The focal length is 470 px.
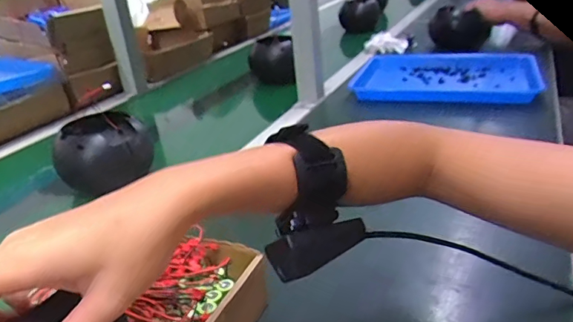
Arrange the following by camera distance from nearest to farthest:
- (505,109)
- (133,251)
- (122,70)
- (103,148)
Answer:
(133,251) < (103,148) < (505,109) < (122,70)

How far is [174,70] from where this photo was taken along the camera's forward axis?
1.414 m

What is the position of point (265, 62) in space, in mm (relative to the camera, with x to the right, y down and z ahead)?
(-48, -224, 1079)

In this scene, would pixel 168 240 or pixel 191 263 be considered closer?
pixel 168 240

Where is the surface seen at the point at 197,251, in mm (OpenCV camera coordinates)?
(-76, 76, 400)

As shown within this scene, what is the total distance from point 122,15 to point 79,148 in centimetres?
50.8

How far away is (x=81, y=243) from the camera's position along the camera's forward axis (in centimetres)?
22.8

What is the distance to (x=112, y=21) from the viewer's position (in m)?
1.012

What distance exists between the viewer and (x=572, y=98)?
1123 millimetres

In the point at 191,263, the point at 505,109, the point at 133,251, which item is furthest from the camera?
the point at 505,109

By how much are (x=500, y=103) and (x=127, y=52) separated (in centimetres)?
76.1

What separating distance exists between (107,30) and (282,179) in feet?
2.922

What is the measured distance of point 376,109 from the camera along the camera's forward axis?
0.919 m

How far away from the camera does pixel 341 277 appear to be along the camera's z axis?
0.421 metres

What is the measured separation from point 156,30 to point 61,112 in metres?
0.492

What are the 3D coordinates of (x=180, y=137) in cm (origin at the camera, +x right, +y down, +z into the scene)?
(-33.7, -7.5, 151.0)

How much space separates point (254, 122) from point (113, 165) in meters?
0.807

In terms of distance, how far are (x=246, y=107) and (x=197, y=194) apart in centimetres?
111.9

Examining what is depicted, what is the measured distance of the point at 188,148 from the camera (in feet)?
5.097

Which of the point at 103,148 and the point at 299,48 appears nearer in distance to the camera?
the point at 103,148

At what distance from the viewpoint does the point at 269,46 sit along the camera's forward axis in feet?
3.433

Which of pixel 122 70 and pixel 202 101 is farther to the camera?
pixel 202 101

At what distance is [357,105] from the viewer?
35.81 inches
